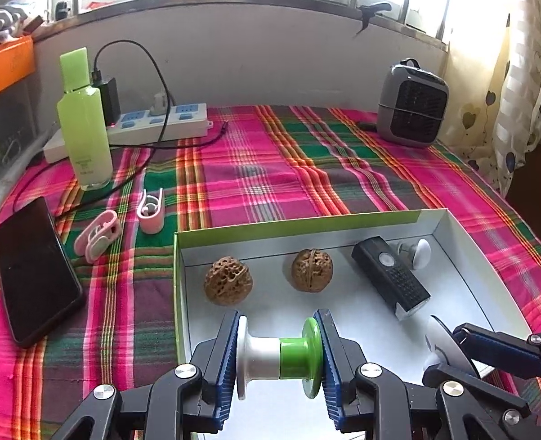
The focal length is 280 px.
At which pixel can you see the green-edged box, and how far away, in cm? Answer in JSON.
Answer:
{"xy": [308, 222], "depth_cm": 19.6}

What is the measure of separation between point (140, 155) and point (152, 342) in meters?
0.25

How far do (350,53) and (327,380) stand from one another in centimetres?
62.2

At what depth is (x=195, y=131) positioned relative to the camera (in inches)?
13.86

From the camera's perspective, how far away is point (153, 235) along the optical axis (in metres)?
0.22

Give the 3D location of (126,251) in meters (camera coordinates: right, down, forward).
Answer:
(-0.116, 0.023, 0.200)

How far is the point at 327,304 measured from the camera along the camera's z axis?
0.594ft

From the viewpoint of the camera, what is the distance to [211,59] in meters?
0.46

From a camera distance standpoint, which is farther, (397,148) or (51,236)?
(397,148)

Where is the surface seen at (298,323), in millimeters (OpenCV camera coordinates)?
(18, 66, 169)

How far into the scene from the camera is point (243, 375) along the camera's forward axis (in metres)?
0.08

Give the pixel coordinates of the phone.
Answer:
[34, 269]

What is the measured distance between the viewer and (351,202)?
10.77 inches

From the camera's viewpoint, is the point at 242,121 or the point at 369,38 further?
the point at 369,38

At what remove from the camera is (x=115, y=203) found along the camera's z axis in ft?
0.81

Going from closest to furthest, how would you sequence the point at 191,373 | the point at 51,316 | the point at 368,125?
the point at 191,373, the point at 51,316, the point at 368,125

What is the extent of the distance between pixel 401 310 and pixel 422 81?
0.35 meters

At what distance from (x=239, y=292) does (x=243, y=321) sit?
0.213 ft

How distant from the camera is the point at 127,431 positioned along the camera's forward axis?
5.6 centimetres
